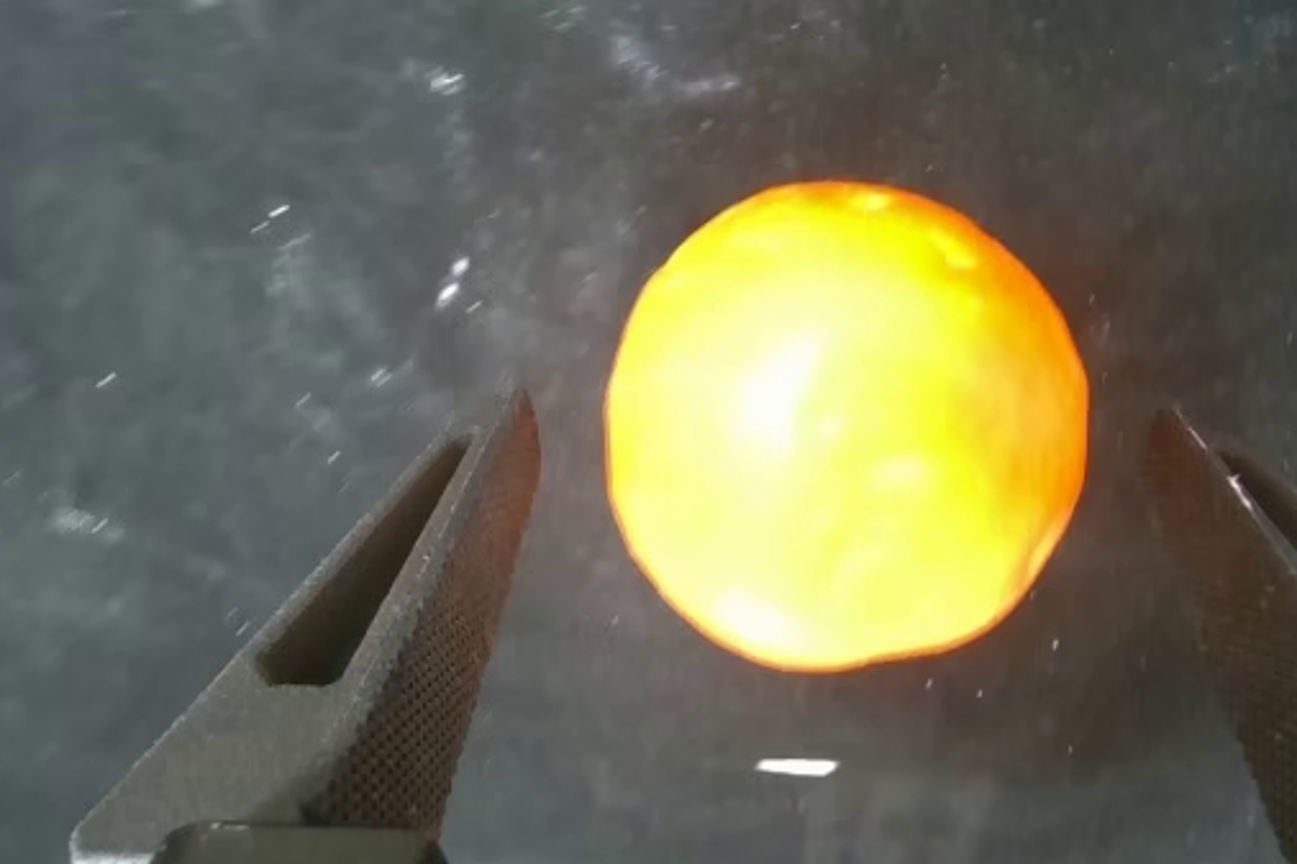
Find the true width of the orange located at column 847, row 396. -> 0.064 metres
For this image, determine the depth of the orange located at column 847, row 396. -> 0.097 metres
